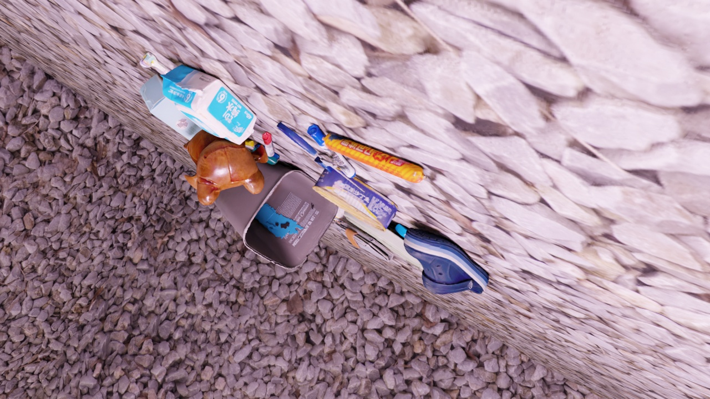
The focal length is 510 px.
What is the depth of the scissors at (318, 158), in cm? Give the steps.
Edges: (276, 126), (351, 180)
True size across the view ~ 13.9 cm
Size in pixels = sqrt((351 - 276)**2 + (180 - 126)**2) = 92 px
Depth = focal length * true size / size in pixels = 510 * 13.9 / 92 = 77.1 cm
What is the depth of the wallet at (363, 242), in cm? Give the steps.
Edges: (334, 220), (391, 259)
True size across the view ~ 16.3 cm
Size in pixels = sqrt((391 - 334)**2 + (259 - 220)**2) = 69 px
Depth = focal length * true size / size in pixels = 510 * 16.3 / 69 = 120.5 cm
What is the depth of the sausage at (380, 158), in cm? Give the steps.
Edges: (323, 137), (424, 177)
True size across the view ~ 13.4 cm
Size in pixels = sqrt((424 - 323)**2 + (177 - 137)**2) = 109 px
Depth = focal length * true size / size in pixels = 510 * 13.4 / 109 = 62.7 cm
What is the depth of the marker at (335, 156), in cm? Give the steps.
Edges: (309, 126), (354, 177)
True size across the view ~ 9.8 cm
Size in pixels = sqrt((354 - 309)**2 + (177 - 126)**2) = 68 px
Depth = focal length * true size / size in pixels = 510 * 9.8 / 68 = 73.5 cm
